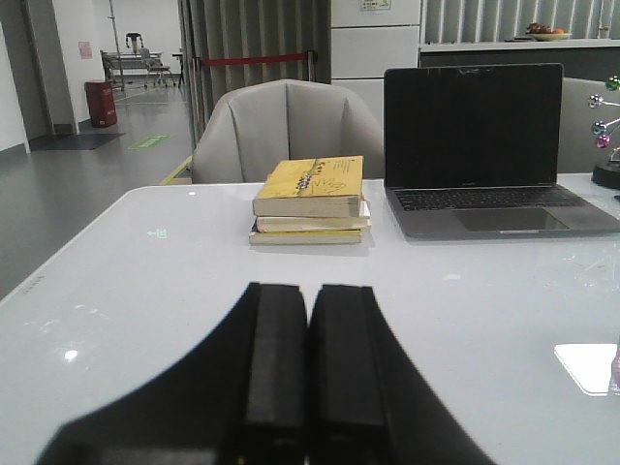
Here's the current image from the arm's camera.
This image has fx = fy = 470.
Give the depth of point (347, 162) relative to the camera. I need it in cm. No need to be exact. Somewhere near 78 cm.
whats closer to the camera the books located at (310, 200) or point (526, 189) I'd say the books located at (310, 200).
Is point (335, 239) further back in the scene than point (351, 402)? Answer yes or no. Yes.
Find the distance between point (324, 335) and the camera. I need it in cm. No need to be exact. Depth: 9 cm.
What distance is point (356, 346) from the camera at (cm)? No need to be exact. Depth: 9 cm.
